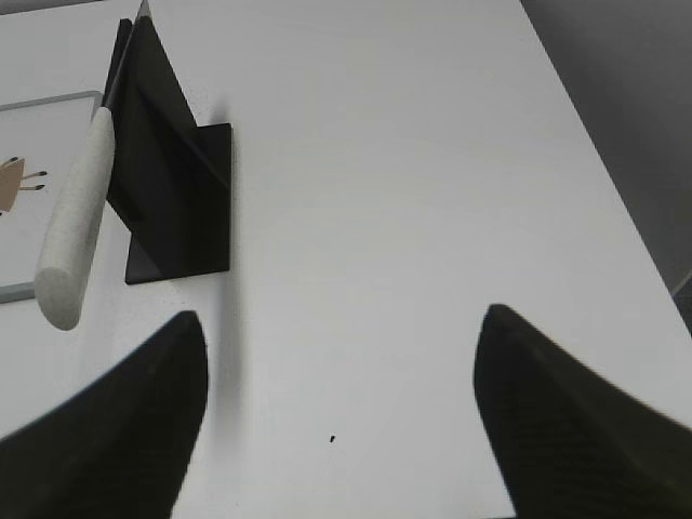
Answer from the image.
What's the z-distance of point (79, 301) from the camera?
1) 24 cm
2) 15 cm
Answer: 1) 24 cm
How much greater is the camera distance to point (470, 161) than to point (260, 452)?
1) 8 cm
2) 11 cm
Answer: 2) 11 cm
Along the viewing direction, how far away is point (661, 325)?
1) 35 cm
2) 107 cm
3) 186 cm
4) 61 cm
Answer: 1) 35 cm
